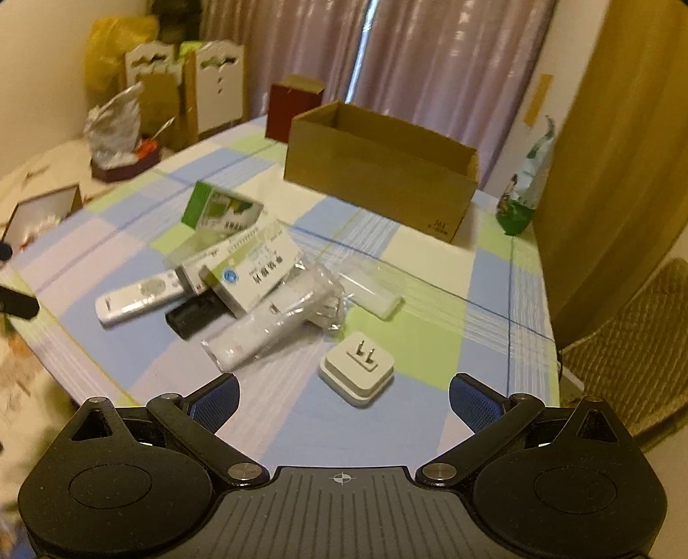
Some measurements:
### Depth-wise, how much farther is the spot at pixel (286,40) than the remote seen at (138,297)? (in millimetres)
Roughly 1112 millimetres farther from the camera.

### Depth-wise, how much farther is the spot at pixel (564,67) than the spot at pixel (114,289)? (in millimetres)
Roughly 338 millimetres farther from the camera.

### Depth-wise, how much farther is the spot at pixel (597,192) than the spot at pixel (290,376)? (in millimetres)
Roughly 349 millimetres farther from the camera.

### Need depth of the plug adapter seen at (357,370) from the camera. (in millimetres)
Estimated at 308 millimetres.

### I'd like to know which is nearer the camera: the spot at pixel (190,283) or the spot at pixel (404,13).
The spot at pixel (190,283) is nearer the lens.

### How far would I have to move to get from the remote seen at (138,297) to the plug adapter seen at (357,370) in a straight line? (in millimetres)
Best guess: 256 millimetres.

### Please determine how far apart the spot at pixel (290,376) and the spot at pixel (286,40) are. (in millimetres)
About 1807 millimetres, straight-line.

